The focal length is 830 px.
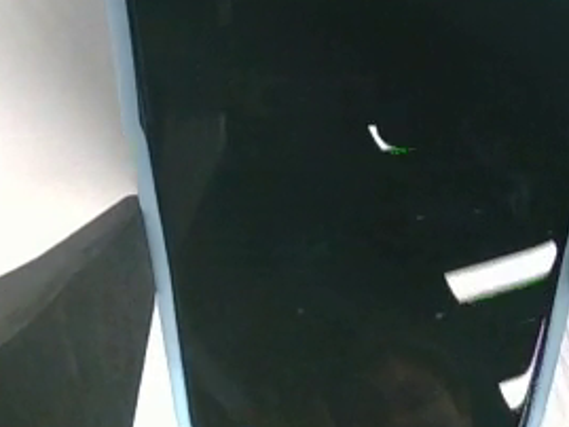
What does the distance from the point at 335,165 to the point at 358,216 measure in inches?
0.42

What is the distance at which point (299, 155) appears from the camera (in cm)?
12.8

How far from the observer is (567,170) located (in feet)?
0.405

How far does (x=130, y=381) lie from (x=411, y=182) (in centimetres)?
5.2

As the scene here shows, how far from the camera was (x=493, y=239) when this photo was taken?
134 mm

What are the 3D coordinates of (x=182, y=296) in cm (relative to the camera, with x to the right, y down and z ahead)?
(-1.7, 1.4, 15.0)

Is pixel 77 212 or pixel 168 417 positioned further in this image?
pixel 168 417

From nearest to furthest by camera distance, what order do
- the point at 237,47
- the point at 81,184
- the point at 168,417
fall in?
the point at 237,47, the point at 81,184, the point at 168,417

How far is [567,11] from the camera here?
0.352 ft

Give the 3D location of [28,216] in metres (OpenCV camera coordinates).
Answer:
(-0.051, 0.000, 0.173)

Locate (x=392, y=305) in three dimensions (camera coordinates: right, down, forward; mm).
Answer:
(19, 16, 145)

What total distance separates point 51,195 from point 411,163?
0.255ft

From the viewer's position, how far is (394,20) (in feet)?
0.366

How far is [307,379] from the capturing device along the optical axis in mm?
160

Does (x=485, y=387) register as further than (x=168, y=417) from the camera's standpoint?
No

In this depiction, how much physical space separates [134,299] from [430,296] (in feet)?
0.161

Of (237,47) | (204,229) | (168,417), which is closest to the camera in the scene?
(237,47)

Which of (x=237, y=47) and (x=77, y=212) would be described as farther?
(x=77, y=212)

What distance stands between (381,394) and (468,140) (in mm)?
60

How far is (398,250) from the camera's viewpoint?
137 mm

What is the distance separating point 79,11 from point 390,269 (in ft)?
0.226

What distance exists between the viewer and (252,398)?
0.165 metres

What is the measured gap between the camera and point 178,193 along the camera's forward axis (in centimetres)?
13.5
